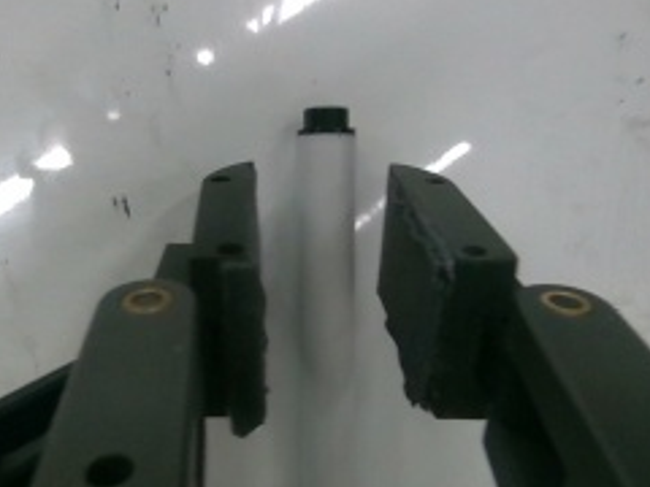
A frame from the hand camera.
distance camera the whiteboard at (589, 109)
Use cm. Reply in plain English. 13.2 centimeters, roughly.
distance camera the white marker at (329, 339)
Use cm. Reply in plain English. 10.1 centimeters, roughly.
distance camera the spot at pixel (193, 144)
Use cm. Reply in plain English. 10.5 centimeters, roughly.
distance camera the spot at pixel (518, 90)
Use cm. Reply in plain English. 12.6 centimeters, roughly.
